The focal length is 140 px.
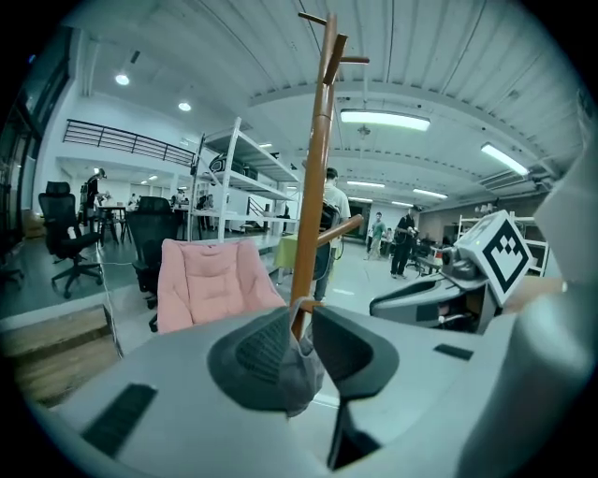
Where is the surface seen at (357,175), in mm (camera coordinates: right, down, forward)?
(1784, -1929, 3868)

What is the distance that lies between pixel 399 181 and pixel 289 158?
11.101 ft

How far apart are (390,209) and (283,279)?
14.027ft

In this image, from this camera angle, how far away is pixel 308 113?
65.66 inches

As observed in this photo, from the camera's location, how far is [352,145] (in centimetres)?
239.0

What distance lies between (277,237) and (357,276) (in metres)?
1.738

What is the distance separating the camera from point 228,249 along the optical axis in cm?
85.3

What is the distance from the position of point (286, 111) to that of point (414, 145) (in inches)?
88.50

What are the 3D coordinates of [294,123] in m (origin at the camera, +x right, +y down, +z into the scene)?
(-0.076, -1.913, 1.951)

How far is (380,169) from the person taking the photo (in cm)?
316.6

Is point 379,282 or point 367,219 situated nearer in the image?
point 379,282

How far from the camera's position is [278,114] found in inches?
67.86

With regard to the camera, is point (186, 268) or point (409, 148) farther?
point (409, 148)

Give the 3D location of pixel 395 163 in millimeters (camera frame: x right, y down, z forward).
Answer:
(2002, -1576, 2382)

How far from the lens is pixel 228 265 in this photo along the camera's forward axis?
2.671 feet

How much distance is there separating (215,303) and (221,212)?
70.1 centimetres

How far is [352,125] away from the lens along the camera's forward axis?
5.897ft

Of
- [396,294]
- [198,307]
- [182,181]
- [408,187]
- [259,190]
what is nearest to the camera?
[396,294]

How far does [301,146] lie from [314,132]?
3.119m

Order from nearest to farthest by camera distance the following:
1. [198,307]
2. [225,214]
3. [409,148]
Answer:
[198,307], [225,214], [409,148]

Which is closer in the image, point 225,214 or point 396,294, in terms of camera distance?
point 396,294

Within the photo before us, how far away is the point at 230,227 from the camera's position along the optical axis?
4.111 meters

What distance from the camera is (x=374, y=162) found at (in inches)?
112.54
